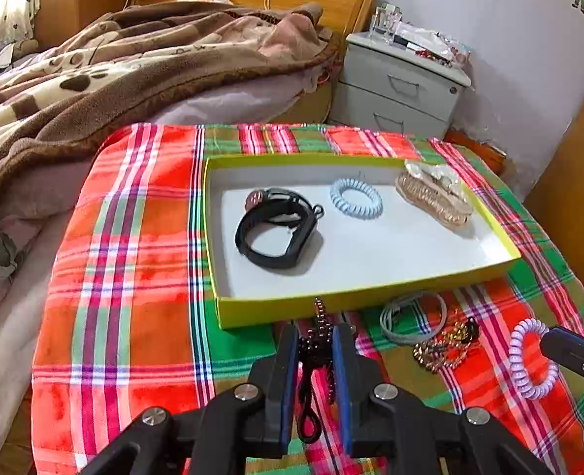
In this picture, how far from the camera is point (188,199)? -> 10.3 inches
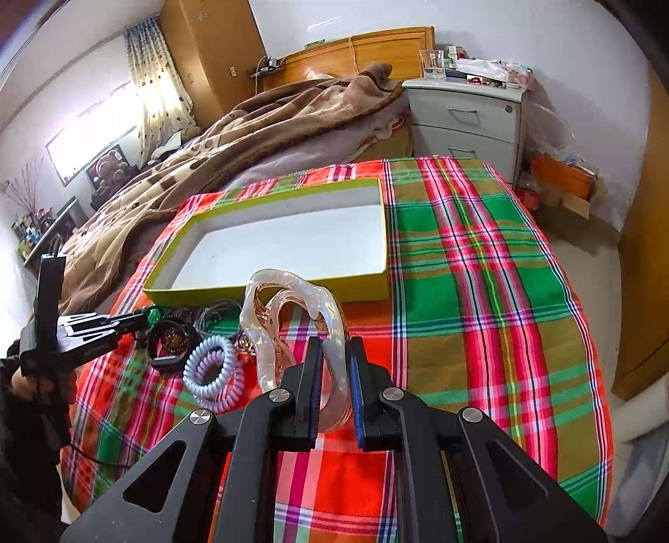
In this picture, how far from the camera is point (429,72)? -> 23.8 inches
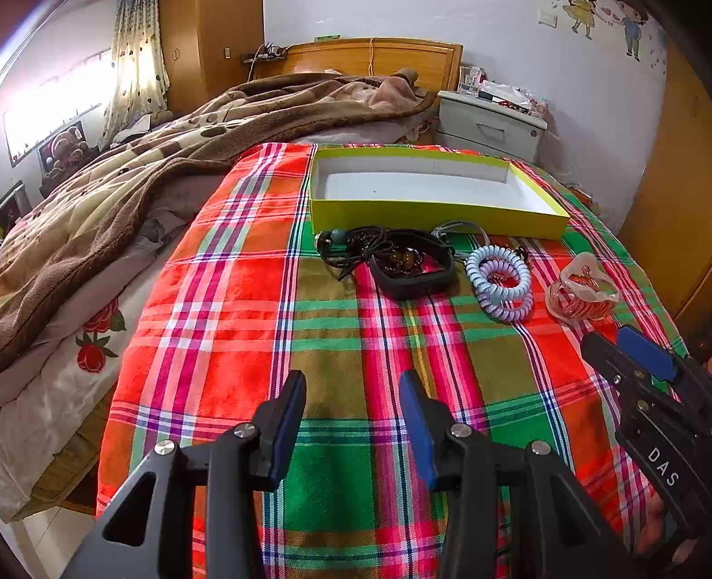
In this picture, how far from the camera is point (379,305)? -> 7.3 inches
